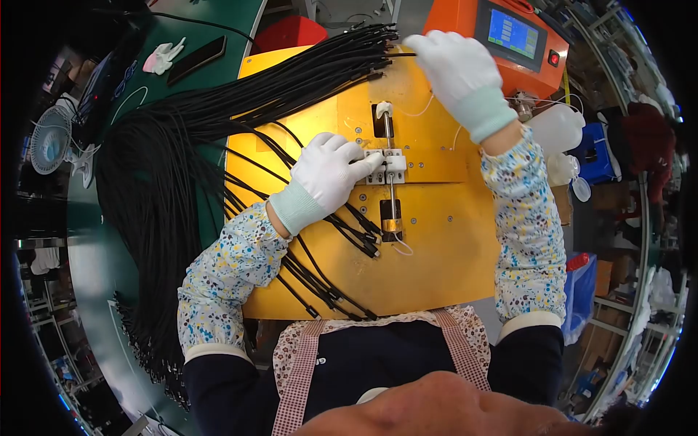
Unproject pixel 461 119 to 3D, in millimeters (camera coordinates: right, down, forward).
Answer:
(98, -97, 176)

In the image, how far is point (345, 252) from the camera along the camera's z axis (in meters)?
0.31

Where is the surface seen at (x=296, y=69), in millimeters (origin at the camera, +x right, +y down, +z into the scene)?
(-95, -247, 288)

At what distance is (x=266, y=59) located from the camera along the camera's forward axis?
31.2 cm

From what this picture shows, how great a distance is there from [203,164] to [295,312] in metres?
0.28

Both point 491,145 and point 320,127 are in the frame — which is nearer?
point 491,145

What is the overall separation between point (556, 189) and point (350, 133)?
41.0 centimetres

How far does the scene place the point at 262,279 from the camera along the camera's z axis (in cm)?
28.5

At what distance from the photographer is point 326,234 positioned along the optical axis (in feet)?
1.02

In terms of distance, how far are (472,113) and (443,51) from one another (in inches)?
2.54

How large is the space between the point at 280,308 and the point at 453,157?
352 millimetres

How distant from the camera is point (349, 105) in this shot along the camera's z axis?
0.32 metres

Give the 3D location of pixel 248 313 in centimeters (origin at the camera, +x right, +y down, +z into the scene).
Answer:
(-17.0, 14.1, 30.1)

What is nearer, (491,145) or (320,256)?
(491,145)

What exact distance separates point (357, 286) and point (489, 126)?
26.3cm

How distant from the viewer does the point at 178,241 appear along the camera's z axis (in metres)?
0.26

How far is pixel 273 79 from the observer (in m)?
0.29

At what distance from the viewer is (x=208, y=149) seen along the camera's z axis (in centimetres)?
29.9

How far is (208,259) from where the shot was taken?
0.780 ft

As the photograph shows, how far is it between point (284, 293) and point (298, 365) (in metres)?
0.12
